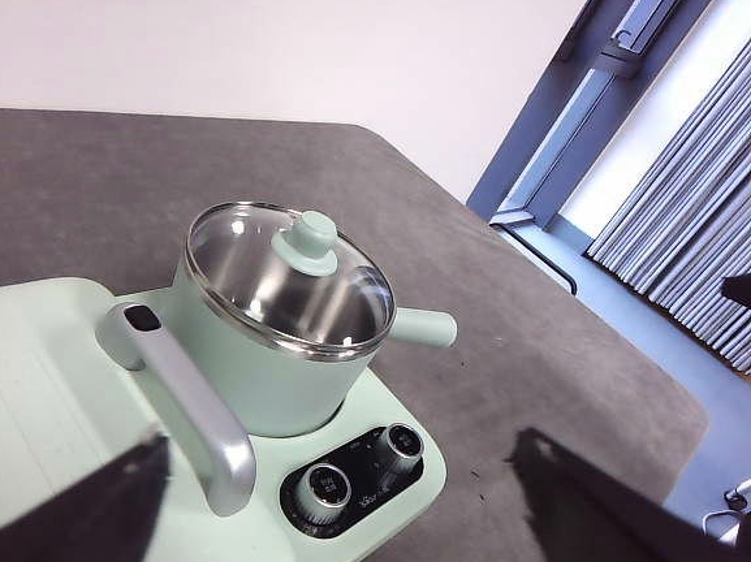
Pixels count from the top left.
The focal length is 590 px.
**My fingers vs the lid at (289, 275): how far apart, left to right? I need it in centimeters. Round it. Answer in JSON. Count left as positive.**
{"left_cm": 4}

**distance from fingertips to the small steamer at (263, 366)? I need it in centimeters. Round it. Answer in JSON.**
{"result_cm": 25}

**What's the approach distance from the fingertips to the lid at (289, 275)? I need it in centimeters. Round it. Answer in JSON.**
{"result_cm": 28}

